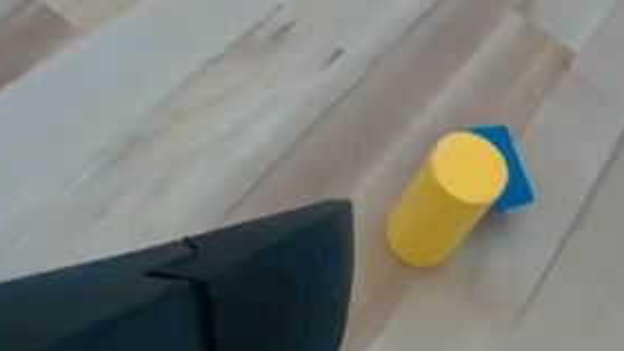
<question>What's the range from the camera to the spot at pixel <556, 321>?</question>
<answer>30.5 centimetres</answer>
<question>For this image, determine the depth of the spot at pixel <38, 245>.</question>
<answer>28.1 centimetres</answer>
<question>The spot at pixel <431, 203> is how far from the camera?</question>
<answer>26.6 centimetres</answer>
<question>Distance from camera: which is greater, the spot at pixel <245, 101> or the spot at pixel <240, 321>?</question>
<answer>The spot at pixel <245, 101></answer>
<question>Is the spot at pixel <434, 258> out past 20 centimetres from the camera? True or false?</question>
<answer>True</answer>
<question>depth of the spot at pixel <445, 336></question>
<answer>29.3 centimetres</answer>
